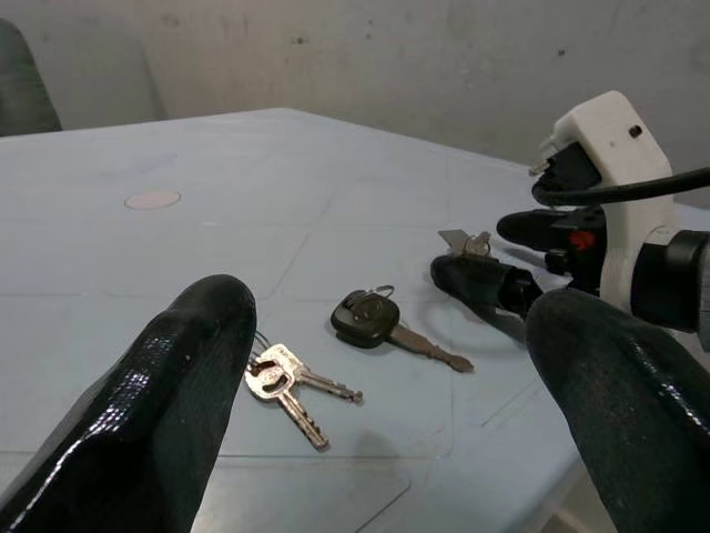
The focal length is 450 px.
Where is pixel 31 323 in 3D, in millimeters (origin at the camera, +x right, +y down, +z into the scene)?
(-184, 33, 249)

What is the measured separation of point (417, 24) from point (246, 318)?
830 millimetres

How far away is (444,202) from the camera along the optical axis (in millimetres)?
432

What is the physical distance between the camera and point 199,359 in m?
0.07

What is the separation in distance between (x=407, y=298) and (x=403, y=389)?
0.08 metres

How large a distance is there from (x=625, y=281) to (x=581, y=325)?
16.3 centimetres

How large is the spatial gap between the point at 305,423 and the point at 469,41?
2.379 feet

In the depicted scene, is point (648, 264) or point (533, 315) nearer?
point (533, 315)

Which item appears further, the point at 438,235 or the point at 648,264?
the point at 438,235

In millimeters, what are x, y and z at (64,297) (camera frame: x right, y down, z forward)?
(-182, 19, 274)

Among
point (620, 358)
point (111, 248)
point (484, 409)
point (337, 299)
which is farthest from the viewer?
point (111, 248)

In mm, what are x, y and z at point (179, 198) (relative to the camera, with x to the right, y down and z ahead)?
(-175, -65, 432)

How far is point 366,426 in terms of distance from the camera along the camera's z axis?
7.63 inches

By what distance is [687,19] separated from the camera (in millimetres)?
523

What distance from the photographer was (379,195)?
0.45m

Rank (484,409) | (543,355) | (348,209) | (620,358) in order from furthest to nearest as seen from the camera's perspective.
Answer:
(348,209) → (484,409) → (543,355) → (620,358)

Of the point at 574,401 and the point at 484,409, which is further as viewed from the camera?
the point at 484,409

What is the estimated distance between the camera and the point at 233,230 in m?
0.37

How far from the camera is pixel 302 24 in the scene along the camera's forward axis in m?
0.93

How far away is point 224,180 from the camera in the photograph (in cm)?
48.3

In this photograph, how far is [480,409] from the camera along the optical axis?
20.5 centimetres

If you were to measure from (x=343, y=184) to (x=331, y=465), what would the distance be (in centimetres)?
34.2
